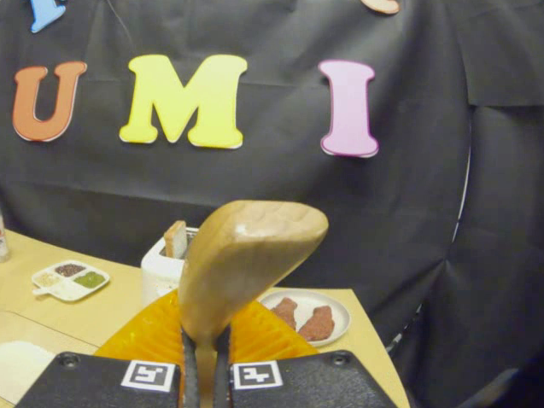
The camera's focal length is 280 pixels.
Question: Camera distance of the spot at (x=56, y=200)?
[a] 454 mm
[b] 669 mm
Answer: b

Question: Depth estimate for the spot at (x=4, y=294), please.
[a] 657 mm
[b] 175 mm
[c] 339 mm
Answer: c

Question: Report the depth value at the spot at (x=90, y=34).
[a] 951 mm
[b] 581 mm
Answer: b

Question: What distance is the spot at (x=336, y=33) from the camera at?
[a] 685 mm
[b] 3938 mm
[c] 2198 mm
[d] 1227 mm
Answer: a

